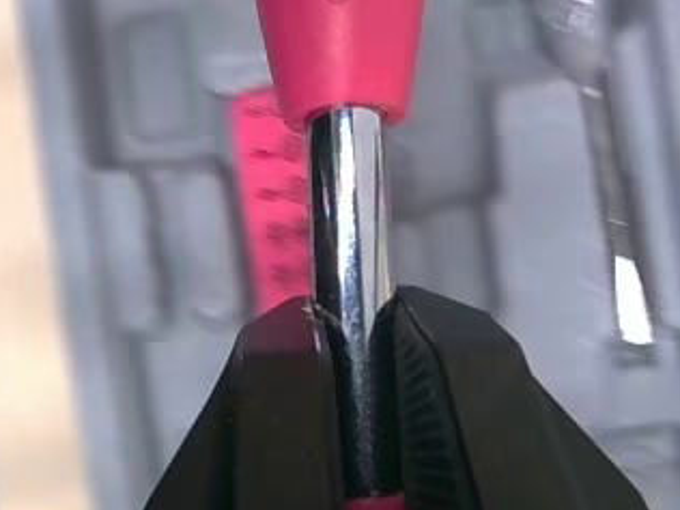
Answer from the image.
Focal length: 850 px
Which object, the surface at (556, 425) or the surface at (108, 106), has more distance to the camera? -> surface at (108, 106)
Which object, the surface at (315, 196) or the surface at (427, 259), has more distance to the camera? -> surface at (427, 259)
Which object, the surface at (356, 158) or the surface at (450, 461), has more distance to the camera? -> surface at (356, 158)
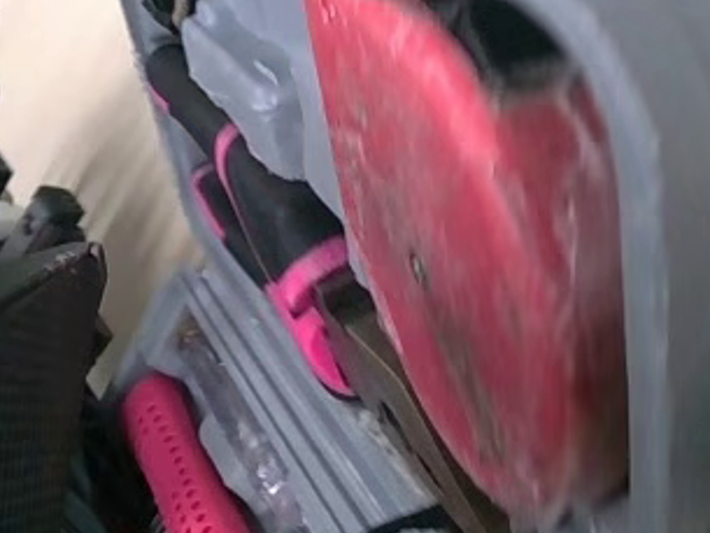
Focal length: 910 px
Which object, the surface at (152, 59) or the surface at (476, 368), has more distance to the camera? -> surface at (152, 59)
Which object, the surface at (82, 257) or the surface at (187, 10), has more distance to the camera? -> surface at (187, 10)
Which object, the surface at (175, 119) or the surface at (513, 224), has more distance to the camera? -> surface at (175, 119)
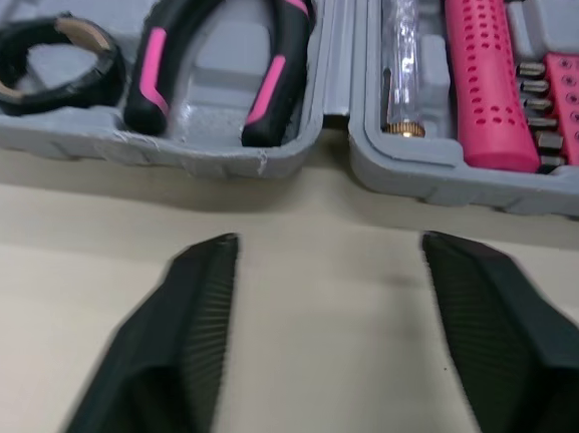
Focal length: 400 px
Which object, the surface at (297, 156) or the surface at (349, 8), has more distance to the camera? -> surface at (349, 8)
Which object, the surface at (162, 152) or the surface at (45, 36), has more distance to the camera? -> surface at (45, 36)
